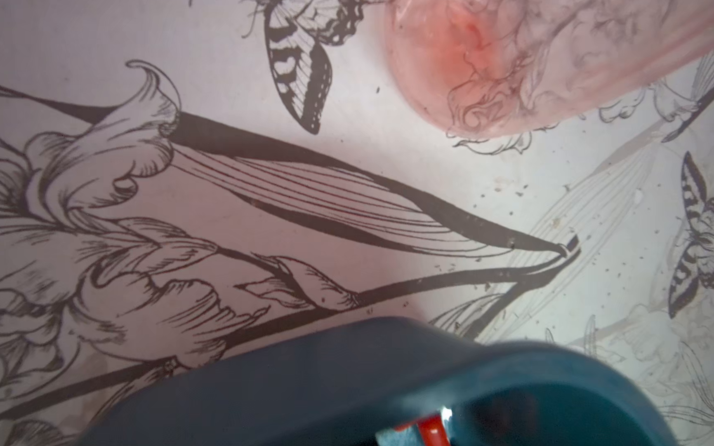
Prompt: How far away from the viewer does the spot at pixel 457,109 sit? In mm, please. Use a full sentence.
Response: The picture puts the spot at pixel 457,109 at a depth of 125 mm.

Prompt: Using depth, how far is the spot at pixel 282,280 from the spot at pixel 248,159? In mm, please. Use a full sentence.
Response: The segment joining the spot at pixel 282,280 and the spot at pixel 248,159 has a length of 42 mm.

Prompt: Please determine how far apart the spot at pixel 259,24 and the spot at pixel 457,109 are. In mm, please. Use a full sentence.
Response: The distance from the spot at pixel 259,24 to the spot at pixel 457,109 is 85 mm.

Prompt: how far is the spot at pixel 615,306 from the spot at pixel 572,314 in real life
In mm, please. Use a full sentence.
Response: Measured in 3D, the distance from the spot at pixel 572,314 to the spot at pixel 615,306 is 30 mm.

Prompt: What is the depth value of the spot at pixel 222,216? In mm, please. Use a full sentence.
Response: In this image, the depth of the spot at pixel 222,216 is roughly 91 mm.

Prompt: Range to the spot at pixel 572,314? In mm, please. Use a full sentence.
Response: The camera is separated from the spot at pixel 572,314 by 146 mm.

Prompt: Estimate the camera's range to the spot at pixel 282,280. In mm, please. Use a full sentence.
Response: The camera is separated from the spot at pixel 282,280 by 98 mm.

Prompt: Estimate how far from the lens the spot at pixel 259,24 is. In mm, please. Use a full sentence.
Response: The range from the camera to the spot at pixel 259,24 is 97 mm.

